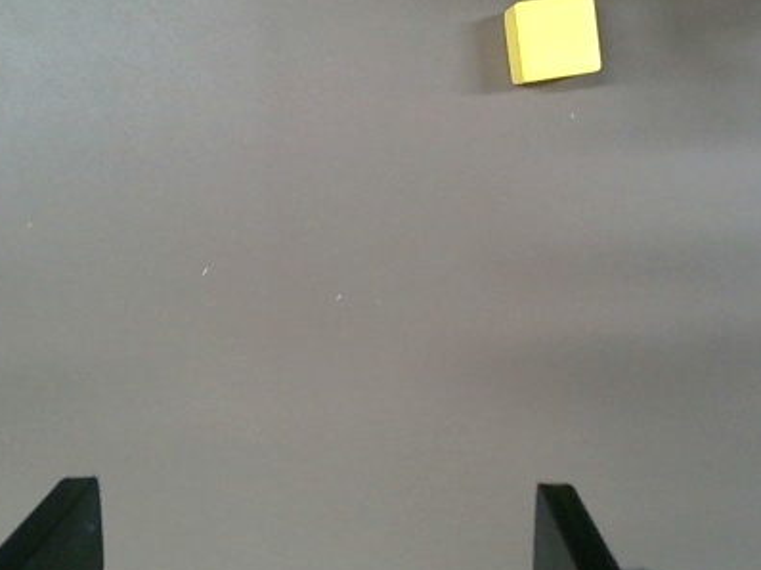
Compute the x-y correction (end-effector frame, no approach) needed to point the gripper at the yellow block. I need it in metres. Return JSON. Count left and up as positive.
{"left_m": -0.124, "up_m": 0.151}

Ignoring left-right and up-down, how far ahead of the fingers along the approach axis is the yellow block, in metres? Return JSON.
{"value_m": 0.316}

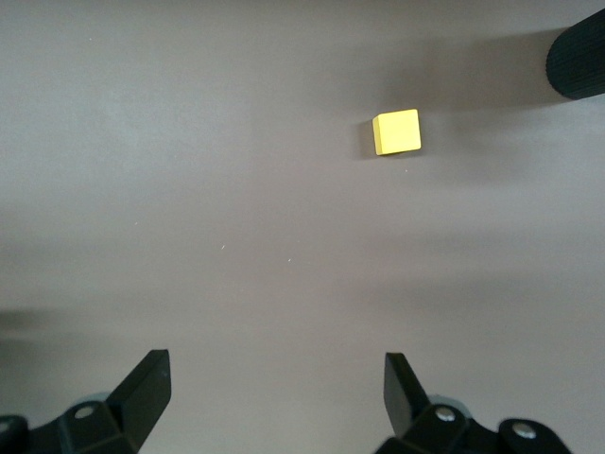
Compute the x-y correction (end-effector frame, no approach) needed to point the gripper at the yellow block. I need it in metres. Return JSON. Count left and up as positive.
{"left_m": -0.128, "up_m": 0.150}

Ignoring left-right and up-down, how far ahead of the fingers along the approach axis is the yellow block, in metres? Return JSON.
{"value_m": 0.313}

